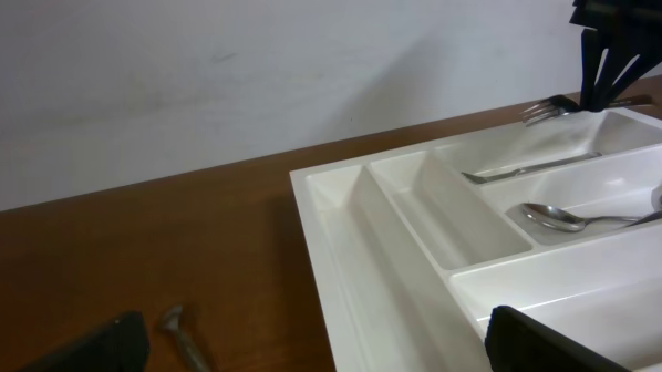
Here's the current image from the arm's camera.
Determine the displacement, expressed in the gripper frame, that brings the fingertips to the utensil @ (192, 354). Answer: Left by 10.3 centimeters, down by 16.8 centimeters, forward by 13.4 centimeters.
From the wrist camera, does the metal spoon @ (546, 215) show up left or right of the gripper? Answer: Right.
How far is the metal spoon @ (546, 215) from where the picture was taken? Answer: Approx. 36.3 centimeters.
